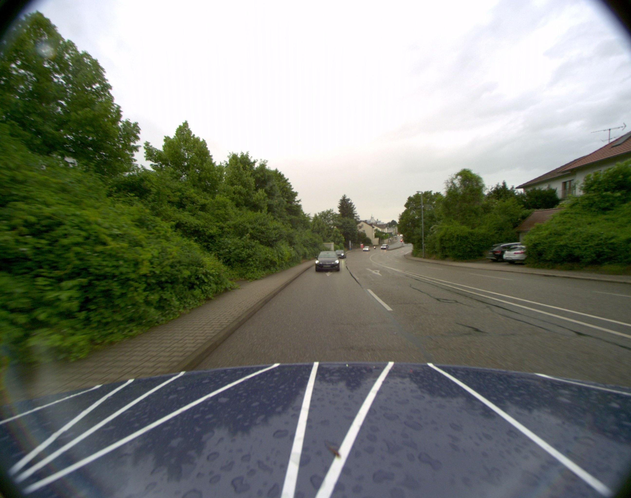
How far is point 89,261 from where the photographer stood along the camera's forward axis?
356 cm

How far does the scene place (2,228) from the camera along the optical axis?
3121 millimetres

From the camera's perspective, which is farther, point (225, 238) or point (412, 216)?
point (412, 216)

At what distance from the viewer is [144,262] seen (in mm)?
4157

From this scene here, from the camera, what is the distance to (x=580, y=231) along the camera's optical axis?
12072 millimetres

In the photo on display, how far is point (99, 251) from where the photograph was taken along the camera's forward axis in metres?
3.71

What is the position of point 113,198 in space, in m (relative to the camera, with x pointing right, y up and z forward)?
(-7.14, 1.85, 7.79)

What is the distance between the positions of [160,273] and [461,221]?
2999 cm

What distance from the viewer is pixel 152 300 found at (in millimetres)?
4566

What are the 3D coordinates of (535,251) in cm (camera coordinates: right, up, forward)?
(1398, 1, 1416)

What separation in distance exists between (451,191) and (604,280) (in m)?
19.6

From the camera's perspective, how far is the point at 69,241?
3401mm

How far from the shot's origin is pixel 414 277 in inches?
505

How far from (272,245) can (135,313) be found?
1120cm

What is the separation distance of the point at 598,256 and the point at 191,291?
18.1 meters

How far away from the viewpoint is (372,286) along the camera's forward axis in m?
10.0

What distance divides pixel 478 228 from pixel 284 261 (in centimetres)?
2103

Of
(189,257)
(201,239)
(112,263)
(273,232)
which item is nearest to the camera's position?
(112,263)

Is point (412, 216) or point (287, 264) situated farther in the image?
point (412, 216)

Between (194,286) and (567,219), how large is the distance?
20.3 metres

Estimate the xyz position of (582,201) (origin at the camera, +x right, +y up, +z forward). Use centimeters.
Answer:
(1639, 308, 1366)

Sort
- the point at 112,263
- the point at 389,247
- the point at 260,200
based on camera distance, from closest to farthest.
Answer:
the point at 112,263 < the point at 260,200 < the point at 389,247

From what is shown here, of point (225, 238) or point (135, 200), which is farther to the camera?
point (225, 238)
